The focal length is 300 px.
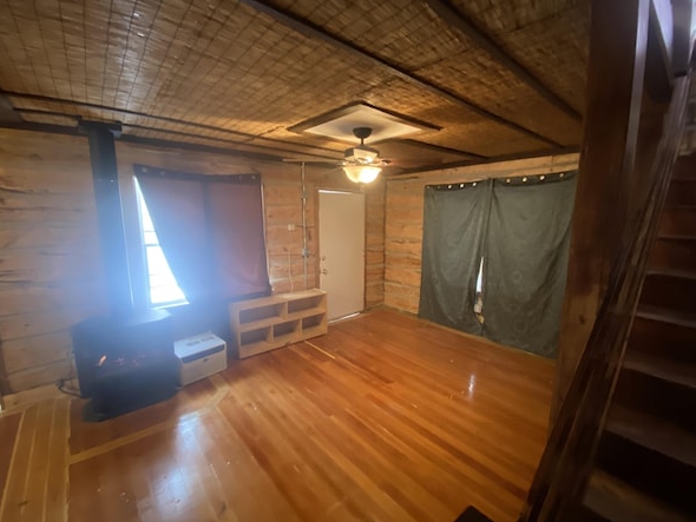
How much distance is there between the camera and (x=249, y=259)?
3807mm

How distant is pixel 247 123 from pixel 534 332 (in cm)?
381

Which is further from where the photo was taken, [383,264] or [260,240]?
[383,264]

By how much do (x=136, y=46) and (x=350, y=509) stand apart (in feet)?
8.47

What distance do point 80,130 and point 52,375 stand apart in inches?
87.1

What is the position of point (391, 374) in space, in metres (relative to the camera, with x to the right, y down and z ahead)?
(0.47, 1.23, 3.19)

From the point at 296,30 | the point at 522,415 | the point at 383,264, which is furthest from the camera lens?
the point at 383,264

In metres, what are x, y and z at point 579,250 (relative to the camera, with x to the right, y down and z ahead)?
(0.88, -0.04, 1.12)

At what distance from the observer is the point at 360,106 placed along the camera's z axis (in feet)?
6.64

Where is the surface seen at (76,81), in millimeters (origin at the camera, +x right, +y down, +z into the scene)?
(-1540, -1014, 1747)

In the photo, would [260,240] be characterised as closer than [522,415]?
No

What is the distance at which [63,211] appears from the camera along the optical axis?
2746mm

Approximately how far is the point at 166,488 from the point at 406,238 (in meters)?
4.23

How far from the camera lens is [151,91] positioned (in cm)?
186

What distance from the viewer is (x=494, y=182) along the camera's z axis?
3.79m

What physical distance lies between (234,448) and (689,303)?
2890mm

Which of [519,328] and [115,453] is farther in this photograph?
[519,328]

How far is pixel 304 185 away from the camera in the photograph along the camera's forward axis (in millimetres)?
4301

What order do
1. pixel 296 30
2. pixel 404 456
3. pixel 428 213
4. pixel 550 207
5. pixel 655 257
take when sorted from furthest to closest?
1. pixel 428 213
2. pixel 550 207
3. pixel 404 456
4. pixel 655 257
5. pixel 296 30

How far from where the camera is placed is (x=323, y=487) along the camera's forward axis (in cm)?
183

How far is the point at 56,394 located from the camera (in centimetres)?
278

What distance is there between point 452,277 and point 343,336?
181 centimetres

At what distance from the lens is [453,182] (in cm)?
437
